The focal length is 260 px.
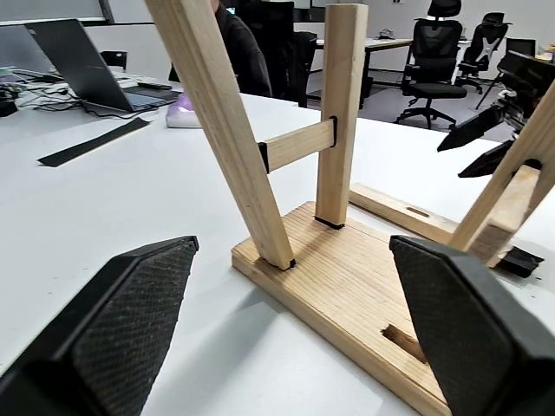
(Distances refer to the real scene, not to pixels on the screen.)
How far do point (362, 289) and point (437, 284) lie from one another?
181 mm

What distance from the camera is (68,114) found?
2.524 feet

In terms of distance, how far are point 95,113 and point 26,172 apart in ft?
1.235

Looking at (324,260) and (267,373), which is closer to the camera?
(267,373)

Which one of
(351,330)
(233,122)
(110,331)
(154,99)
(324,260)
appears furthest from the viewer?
(154,99)

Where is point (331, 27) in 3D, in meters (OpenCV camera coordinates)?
(0.036, -0.157, 0.209)

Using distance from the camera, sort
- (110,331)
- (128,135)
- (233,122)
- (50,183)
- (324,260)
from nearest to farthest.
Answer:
(110,331)
(233,122)
(324,260)
(50,183)
(128,135)

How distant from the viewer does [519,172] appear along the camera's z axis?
163mm

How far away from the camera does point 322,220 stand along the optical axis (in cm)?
31.9

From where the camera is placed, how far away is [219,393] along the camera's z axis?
195mm

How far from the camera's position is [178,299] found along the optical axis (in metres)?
0.085

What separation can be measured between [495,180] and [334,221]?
149 mm

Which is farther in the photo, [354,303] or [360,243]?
[360,243]

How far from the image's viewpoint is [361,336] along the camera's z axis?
8.01 inches

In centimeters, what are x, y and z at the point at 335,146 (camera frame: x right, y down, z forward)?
(4.7, -7.4, 24.9)

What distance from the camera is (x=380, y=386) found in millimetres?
195

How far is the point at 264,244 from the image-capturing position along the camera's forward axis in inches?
9.43

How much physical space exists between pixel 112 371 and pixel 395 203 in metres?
0.365

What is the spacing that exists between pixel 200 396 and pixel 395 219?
294 mm

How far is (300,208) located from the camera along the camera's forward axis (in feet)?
1.125

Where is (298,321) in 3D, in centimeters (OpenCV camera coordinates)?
(1.1, 8.8, 24.0)

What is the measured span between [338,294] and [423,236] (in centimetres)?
16.7
